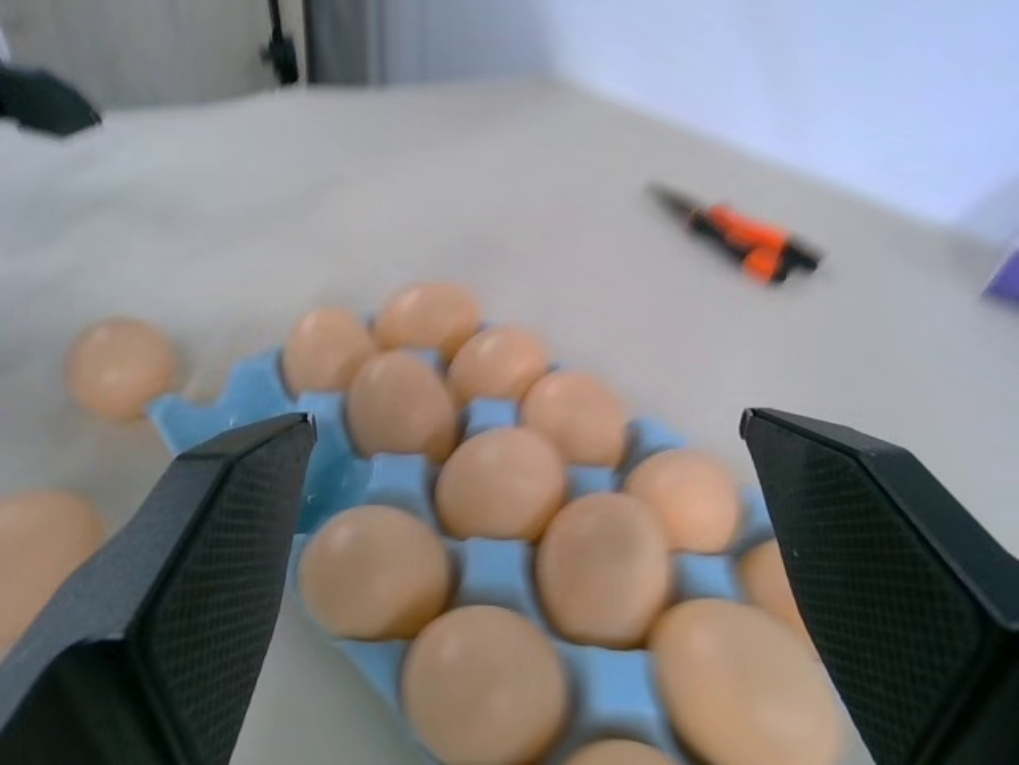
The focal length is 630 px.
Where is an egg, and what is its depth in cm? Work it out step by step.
Pixel: (483, 681)
Edge pixels: (402, 685), (567, 685)
Size in pixels = 567 − 402 = 165 px
Actual size ≈ 4.2 cm
Depth = focal length × actual size ÷ size in pixels = 630 × 4.2 ÷ 165 = 16.0 cm
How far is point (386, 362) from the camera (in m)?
0.234
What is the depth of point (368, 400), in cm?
22.7
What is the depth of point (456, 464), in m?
0.207
